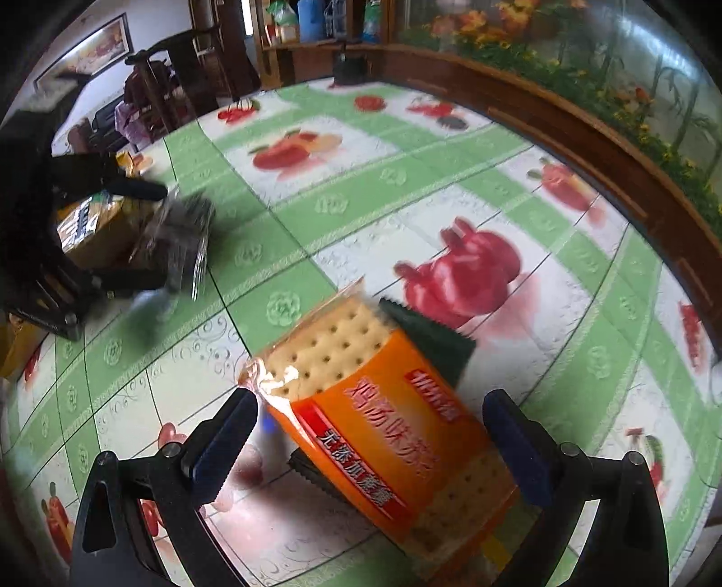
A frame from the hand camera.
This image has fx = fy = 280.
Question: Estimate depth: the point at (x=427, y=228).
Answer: Estimated at 17.5 centimeters.

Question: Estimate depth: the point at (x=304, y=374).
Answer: Estimated at 9.7 centimeters.

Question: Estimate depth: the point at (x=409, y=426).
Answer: Estimated at 9.1 centimeters.

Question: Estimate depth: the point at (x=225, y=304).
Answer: Estimated at 14.8 centimeters.

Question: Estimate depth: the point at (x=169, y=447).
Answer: Estimated at 6.3 centimeters.

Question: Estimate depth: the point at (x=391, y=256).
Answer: Estimated at 16.3 centimeters.

